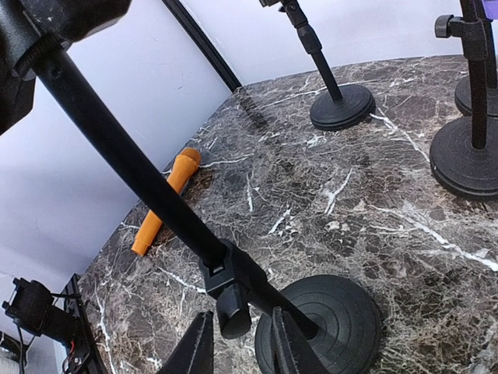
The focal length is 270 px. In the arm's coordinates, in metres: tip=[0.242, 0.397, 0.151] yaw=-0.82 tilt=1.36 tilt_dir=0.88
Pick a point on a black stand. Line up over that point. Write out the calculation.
Black stand: pixel (464, 147)
Spot straight below the gripper: (242, 323)
Gap right in the image ~ 0.191 m
Gap up in the image ~ 0.143 m
Image right, in the arm's axes = (cos(yaw), sin(yaw)) = (cos(-0.82), sin(-0.82)) = (0.682, -0.731)
Image up, in the arm's axes = (-sin(yaw), cos(yaw)) = (0.731, 0.682)
Move = gap right * image right + gap up * image up = 0.191 * (0.682, -0.731) + 0.143 * (0.731, 0.682) = (0.235, -0.042) m
Target = tip + move = (0.242, 0.397) + (0.235, -0.042) = (0.477, 0.355) m
Length of the move = sqrt(0.235**2 + (-0.042)**2) = 0.239 m
Lined up before moving (within 0.02 m)? 0.239 >= 0.02, so no
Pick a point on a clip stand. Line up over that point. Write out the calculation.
Clip stand: pixel (462, 93)
Spot straight below the gripper: (242, 323)
Gap right in the image ~ 0.262 m
Gap up in the image ~ 0.231 m
Image right, in the arm's axes = (cos(yaw), sin(yaw)) = (cos(-0.82), sin(-0.82)) = (0.682, -0.731)
Image up, in the arm's axes = (-sin(yaw), cos(yaw)) = (0.731, 0.682)
Move = gap right * image right + gap up * image up = 0.262 * (0.682, -0.731) + 0.231 * (0.731, 0.682) = (0.348, -0.034) m
Target = tip + move = (0.242, 0.397) + (0.348, -0.034) = (0.590, 0.363) m
Length of the move = sqrt(0.348**2 + (-0.034)**2) = 0.350 m
Lined up before moving (within 0.02 m)? 0.350 >= 0.02, so no
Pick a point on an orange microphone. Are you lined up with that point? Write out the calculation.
Orange microphone: pixel (187, 161)
Spot straight below the gripper: (242, 323)
Gap right in the image ~ -0.188 m
Gap up in the image ~ 0.385 m
Image right, in the arm's axes = (cos(yaw), sin(yaw)) = (cos(-0.82), sin(-0.82)) = (0.682, -0.731)
Image up, in the arm's axes = (-sin(yaw), cos(yaw)) = (0.731, 0.682)
Move = gap right * image right + gap up * image up = -0.188 * (0.682, -0.731) + 0.385 * (0.731, 0.682) = (0.153, 0.400) m
Target = tip + move = (0.242, 0.397) + (0.153, 0.400) = (0.395, 0.797) m
Length of the move = sqrt(0.153**2 + 0.400**2) = 0.428 m
Lined up (within 0.02 m)? 0.428 >= 0.02, so no
